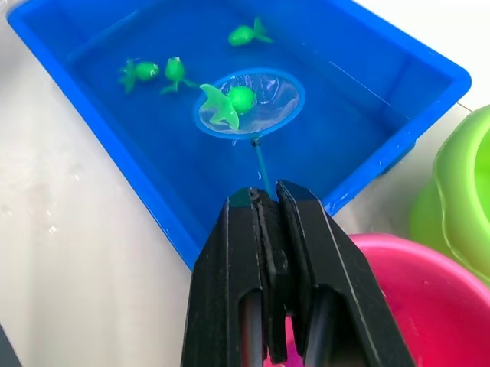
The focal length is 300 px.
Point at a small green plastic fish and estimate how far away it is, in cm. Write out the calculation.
Location: (174, 70)
Edges: (170, 59), (178, 89)
Apparent span = sqrt((178 - 170)^2 + (89 - 59)^2) = 31 px
Real span ≈ 2.5 cm
Distance = focal length * real span / apparent span = 300 * 2.5 / 31 = 24.2 cm
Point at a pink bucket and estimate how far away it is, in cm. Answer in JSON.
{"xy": [460, 305], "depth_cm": 12.6}
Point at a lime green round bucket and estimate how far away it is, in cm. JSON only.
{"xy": [449, 218], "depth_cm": 14.2}
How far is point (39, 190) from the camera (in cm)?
25.3
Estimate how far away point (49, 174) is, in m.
0.258
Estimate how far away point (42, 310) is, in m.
0.214
